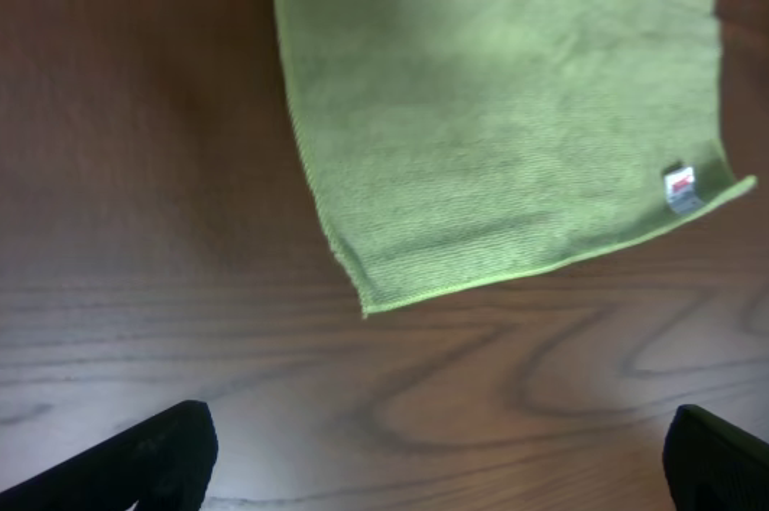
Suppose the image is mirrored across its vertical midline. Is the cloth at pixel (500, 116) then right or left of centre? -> left
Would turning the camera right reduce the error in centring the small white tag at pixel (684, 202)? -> yes
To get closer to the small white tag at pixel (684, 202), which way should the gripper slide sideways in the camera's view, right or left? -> right
